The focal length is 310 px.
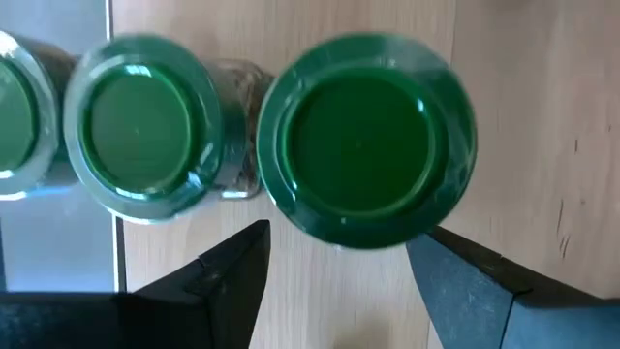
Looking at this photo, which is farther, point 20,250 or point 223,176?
point 20,250

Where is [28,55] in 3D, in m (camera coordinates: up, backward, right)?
(0.030, -0.076, -0.069)

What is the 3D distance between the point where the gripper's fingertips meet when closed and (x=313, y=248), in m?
0.073

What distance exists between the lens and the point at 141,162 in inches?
2.80

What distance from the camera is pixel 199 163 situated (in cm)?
7.0

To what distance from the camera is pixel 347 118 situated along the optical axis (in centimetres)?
6.2

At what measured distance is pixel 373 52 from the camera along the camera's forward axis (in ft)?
0.192

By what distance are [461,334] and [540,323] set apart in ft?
0.089

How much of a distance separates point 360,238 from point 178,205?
0.141 ft

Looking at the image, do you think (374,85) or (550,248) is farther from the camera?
(550,248)

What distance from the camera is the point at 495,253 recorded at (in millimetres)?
75

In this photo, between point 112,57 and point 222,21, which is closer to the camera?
point 112,57

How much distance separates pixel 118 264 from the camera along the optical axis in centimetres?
24.0

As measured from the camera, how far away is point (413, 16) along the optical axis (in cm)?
15.2

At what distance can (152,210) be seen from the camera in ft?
0.248

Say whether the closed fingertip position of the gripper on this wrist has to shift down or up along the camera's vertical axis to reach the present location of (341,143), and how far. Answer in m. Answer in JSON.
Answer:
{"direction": "up", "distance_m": 0.026}

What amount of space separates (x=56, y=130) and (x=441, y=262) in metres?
0.104

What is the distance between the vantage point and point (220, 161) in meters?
0.071

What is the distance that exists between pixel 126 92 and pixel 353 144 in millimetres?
52

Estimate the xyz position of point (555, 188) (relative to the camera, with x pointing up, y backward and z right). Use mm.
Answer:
(-7, -187, 147)

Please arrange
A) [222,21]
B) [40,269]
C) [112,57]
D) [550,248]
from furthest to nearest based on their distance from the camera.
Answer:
[40,269] → [550,248] → [222,21] → [112,57]

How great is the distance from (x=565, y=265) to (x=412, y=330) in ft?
0.351

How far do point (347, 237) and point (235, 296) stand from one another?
0.089ft

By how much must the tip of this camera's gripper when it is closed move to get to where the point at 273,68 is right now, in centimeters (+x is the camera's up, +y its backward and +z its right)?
(7.8, -6.0, -3.1)

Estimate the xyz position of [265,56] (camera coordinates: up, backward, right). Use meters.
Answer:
(0.065, -0.169, -0.025)

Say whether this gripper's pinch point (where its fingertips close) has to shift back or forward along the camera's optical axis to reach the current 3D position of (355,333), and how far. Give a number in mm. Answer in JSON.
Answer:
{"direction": "forward", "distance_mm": 72}

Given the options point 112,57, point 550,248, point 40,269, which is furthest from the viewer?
point 40,269
